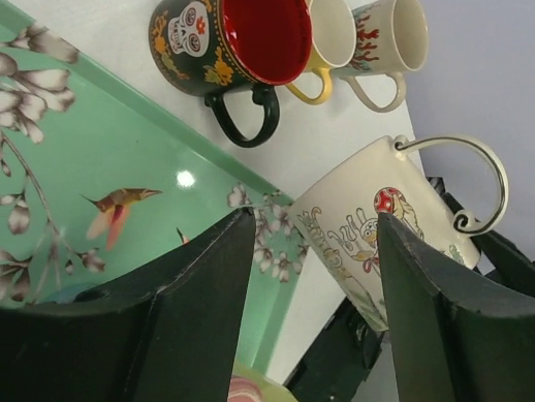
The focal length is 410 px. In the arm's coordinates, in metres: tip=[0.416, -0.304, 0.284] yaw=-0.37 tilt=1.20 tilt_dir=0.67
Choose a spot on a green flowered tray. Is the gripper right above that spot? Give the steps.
Green flowered tray: at (107, 181)
Spot straight below the gripper: (59, 202)
Offset right in the image ≈ 0.036 m
Offset up in the image ≈ 0.017 m
Image right, in the arm's axes = (cos(yaw), sin(yaw)) = (cos(-0.37), sin(-0.37)) = (0.932, -0.362)
Image up, in the arm's axes = (-sin(yaw), cos(yaw)) = (0.362, 0.932)
Move = offset right × image right + offset up × image up = 0.036 × (0.932, -0.362) + 0.017 × (0.362, 0.932) = (0.040, 0.003) m
Target = tip + move = (0.416, -0.304) + (0.040, 0.003) = (0.456, -0.301) m
Distance to move = √(0.040² + 0.003²) = 0.040 m
Lined up (within 0.02 m)? 0.040 ≥ 0.02, so no
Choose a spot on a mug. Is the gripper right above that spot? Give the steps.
Mug: at (241, 26)
Spot straight below the gripper: (59, 202)
Offset right in the image ≈ 0.145 m
Offset up in the image ≈ 0.177 m
Image right, in the arm's axes = (cos(yaw), sin(yaw)) = (cos(-0.37), sin(-0.37)) = (0.932, -0.362)
Image up, in the arm's axes = (-sin(yaw), cos(yaw)) = (0.362, 0.932)
Move = offset right × image right + offset up × image up = 0.145 × (0.932, -0.362) + 0.177 × (0.362, 0.932) = (0.199, 0.112) m
Target = tip + move = (0.416, -0.304) + (0.199, 0.112) = (0.615, -0.192) m
Distance to move = √(0.199² + 0.112²) = 0.228 m
Lined up (within 0.02 m)? 0.228 ≥ 0.02, so no
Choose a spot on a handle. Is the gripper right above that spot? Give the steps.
Handle: at (466, 222)
Spot straight below the gripper: (59, 202)
Offset right in the image ≈ 0.165 m
Offset up in the image ≈ -0.009 m
Image right, in the arm's axes = (cos(yaw), sin(yaw)) = (cos(-0.37), sin(-0.37)) = (0.932, -0.362)
Image up, in the arm's axes = (-sin(yaw), cos(yaw)) = (0.362, 0.932)
Move = offset right × image right + offset up × image up = 0.165 × (0.932, -0.362) + (-0.009) × (0.362, 0.932) = (0.151, -0.068) m
Target = tip + move = (0.416, -0.304) + (0.151, -0.068) = (0.567, -0.372) m
Distance to move = √(0.151² + (-0.068)²) = 0.166 m
Lined up (within 0.02 m)? 0.166 ≥ 0.02, so no
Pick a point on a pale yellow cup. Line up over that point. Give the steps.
Pale yellow cup: at (333, 23)
Spot straight below the gripper: (59, 202)
Offset right in the image ≈ 0.230 m
Offset up in the image ≈ 0.196 m
Image right, in the arm's axes = (cos(yaw), sin(yaw)) = (cos(-0.37), sin(-0.37)) = (0.932, -0.362)
Image up, in the arm's axes = (-sin(yaw), cos(yaw)) = (0.362, 0.932)
Move = offset right × image right + offset up × image up = 0.230 × (0.932, -0.362) + 0.196 × (0.362, 0.932) = (0.285, 0.099) m
Target = tip + move = (0.416, -0.304) + (0.285, 0.099) = (0.701, -0.205) m
Distance to move = √(0.285² + 0.099²) = 0.302 m
Already lined up (within 0.02 m)? 0.302 ≥ 0.02, so no
